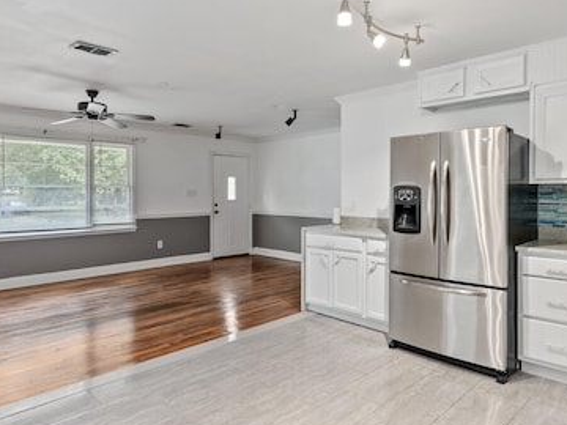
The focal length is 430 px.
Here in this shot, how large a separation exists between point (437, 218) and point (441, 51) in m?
1.30

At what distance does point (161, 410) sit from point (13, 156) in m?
4.56

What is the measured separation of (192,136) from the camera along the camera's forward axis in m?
7.61

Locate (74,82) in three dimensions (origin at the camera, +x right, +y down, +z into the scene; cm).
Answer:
(-212, -132, 434)

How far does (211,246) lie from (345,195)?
3.88 meters

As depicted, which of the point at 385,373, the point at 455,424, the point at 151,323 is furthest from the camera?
the point at 151,323

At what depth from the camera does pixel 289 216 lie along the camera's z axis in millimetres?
7995

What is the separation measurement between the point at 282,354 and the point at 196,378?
2.40 ft

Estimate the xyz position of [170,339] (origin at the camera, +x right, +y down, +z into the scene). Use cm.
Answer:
(-98, 110, 377)

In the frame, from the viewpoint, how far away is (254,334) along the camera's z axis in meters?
3.88

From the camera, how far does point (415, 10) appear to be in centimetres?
260

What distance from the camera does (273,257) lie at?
8.27m

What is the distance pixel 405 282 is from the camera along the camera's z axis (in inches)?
137

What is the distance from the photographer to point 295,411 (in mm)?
2583

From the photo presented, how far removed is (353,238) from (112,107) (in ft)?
12.1

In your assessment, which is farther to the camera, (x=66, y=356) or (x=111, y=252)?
(x=111, y=252)

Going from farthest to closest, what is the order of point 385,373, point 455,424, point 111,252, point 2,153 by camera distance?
point 111,252, point 2,153, point 385,373, point 455,424

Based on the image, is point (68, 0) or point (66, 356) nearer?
point (68, 0)

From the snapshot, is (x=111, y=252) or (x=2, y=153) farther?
(x=111, y=252)

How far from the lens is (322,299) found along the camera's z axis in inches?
175

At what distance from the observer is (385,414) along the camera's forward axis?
2.55m

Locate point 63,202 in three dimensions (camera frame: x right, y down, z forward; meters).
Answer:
(-3.14, -0.15, 6.15)

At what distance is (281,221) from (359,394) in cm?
547
